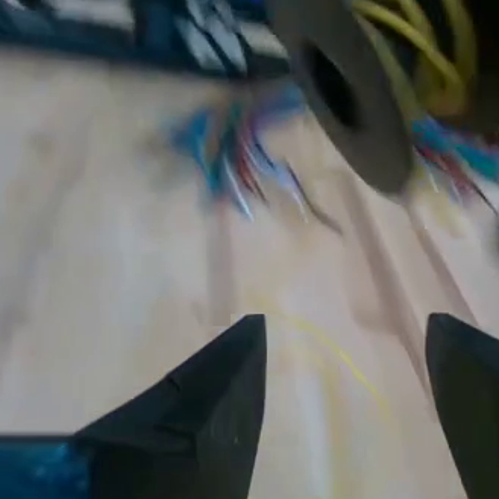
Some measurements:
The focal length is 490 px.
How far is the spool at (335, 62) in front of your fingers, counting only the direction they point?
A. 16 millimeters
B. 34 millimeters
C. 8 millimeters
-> B.
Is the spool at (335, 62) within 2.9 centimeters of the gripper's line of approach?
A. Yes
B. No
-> B.
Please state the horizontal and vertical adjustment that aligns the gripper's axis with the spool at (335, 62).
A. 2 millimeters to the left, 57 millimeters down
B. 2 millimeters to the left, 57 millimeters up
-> B.
